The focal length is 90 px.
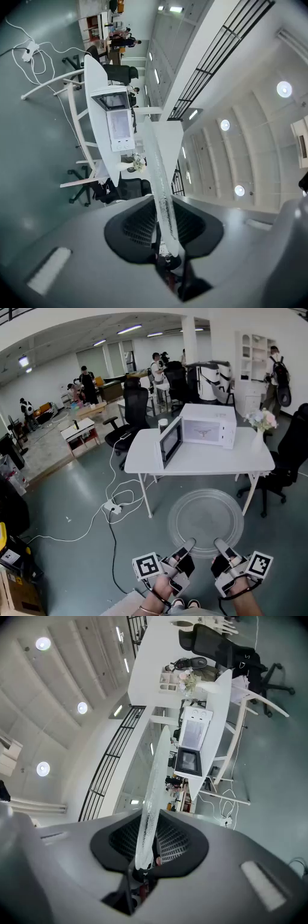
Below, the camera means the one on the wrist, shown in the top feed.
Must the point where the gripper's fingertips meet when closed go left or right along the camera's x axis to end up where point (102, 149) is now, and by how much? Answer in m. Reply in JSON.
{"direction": "left", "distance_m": 0.445}

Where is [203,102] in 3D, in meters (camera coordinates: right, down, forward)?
(2.207, -2.383, 3.427)

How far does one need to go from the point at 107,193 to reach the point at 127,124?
3.507 ft

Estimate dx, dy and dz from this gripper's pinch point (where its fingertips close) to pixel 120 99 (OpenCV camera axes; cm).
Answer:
(-29.5, -49.5, 55.9)

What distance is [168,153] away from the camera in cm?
385.3

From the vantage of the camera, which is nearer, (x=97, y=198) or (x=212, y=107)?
(x=97, y=198)

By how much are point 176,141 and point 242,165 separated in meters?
3.359

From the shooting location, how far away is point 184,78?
7.081ft

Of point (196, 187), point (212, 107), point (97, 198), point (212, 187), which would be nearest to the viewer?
point (97, 198)

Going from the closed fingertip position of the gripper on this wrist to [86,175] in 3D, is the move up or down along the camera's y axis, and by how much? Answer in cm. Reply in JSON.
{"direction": "down", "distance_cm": 33.6}

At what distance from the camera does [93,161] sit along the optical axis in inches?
44.81

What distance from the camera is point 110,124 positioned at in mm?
893

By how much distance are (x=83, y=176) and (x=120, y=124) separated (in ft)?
4.087

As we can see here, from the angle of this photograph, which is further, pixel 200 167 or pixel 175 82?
pixel 200 167

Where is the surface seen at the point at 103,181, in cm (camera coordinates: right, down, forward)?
(-74.0, 39.9, 123.9)

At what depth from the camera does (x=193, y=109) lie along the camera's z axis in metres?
4.242

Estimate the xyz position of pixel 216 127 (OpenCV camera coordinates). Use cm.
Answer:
(346.6, -151.8, 431.2)

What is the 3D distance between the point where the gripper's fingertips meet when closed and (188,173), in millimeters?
6464

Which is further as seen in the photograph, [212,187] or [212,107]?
[212,187]

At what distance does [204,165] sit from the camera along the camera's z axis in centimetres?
505.3

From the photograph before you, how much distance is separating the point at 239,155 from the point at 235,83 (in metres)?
3.153

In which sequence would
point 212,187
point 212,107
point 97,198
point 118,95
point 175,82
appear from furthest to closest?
point 212,187
point 212,107
point 175,82
point 97,198
point 118,95

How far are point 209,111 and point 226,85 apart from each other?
1650 millimetres

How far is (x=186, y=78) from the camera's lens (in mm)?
2181

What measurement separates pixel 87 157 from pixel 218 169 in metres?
5.587

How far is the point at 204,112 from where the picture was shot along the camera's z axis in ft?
13.226

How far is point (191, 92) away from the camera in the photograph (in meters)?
2.889
